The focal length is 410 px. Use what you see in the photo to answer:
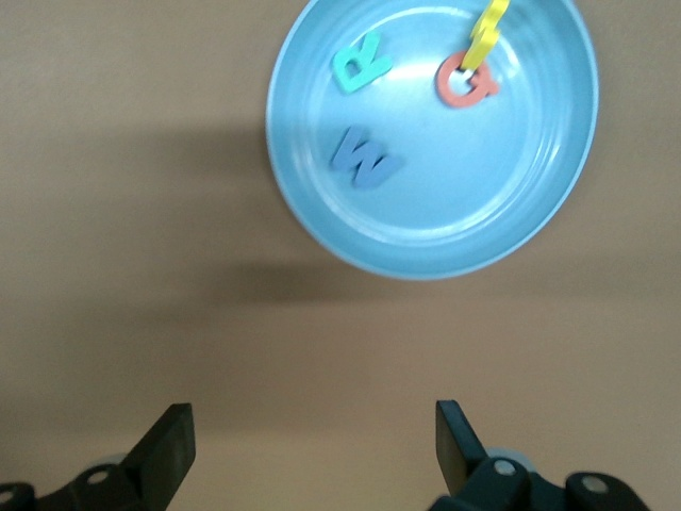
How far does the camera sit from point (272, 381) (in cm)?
35.4

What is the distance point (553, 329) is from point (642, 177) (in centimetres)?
12.6

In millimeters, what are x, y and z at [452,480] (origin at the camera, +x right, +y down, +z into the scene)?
(34, 69, 126)

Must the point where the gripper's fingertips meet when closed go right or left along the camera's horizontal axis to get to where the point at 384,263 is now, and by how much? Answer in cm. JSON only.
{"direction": "right", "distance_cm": 4.0}

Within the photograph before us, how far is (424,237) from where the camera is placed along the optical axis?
289 millimetres

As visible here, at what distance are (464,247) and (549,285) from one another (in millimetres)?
82

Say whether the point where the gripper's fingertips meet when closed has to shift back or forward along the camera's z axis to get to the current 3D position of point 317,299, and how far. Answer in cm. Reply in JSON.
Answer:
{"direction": "forward", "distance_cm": 16.0}

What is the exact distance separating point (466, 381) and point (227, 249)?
0.224m

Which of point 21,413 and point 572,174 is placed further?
point 21,413

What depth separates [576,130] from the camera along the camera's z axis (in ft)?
0.823

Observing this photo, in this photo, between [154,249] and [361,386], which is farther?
[361,386]

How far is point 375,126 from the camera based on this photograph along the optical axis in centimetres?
26.8

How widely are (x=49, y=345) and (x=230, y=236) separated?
0.197 meters

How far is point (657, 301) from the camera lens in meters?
0.311

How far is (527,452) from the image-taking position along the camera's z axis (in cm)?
37.1

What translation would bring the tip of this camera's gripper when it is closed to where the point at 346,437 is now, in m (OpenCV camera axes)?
(0.014, 0.104, 0.210)

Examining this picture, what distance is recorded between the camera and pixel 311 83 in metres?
0.257

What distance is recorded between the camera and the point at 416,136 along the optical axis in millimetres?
270

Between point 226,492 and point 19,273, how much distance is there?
0.275m

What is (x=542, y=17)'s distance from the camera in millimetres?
236

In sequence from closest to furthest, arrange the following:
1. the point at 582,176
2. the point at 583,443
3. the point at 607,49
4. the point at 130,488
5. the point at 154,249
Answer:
1. the point at 130,488
2. the point at 607,49
3. the point at 582,176
4. the point at 154,249
5. the point at 583,443

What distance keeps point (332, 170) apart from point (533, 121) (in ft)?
0.435

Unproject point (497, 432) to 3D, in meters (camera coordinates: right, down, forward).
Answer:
(0.138, 0.156, 0.365)

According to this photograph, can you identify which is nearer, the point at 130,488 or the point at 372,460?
the point at 130,488

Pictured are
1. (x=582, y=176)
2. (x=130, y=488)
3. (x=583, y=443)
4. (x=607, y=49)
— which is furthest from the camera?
(x=583, y=443)

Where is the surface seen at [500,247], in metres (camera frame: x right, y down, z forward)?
(0.106, -0.007, 0.277)

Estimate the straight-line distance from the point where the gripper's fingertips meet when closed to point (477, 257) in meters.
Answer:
0.167
